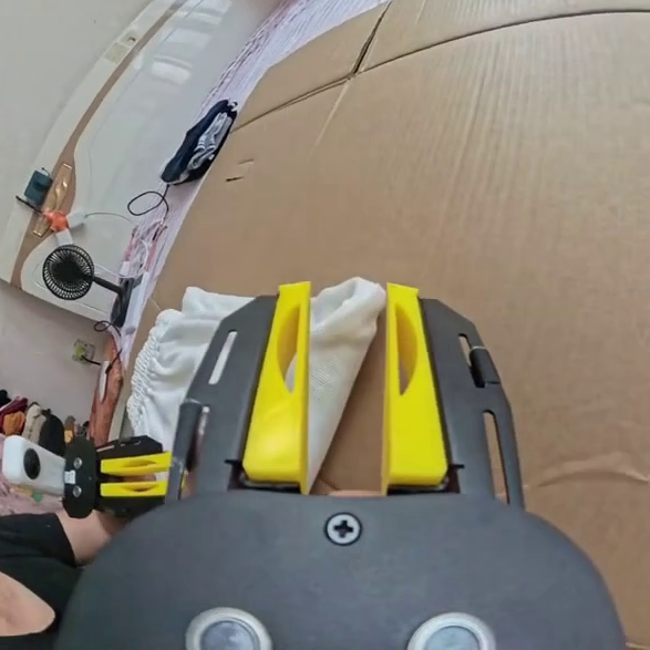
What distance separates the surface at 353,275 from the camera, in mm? 493 mm
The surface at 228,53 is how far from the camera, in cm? 234.8 cm
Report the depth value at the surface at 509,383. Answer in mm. 298 mm
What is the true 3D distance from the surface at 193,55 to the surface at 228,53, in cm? 38.1 cm
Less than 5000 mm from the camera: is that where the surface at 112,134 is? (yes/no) yes
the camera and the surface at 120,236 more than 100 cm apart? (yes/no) yes
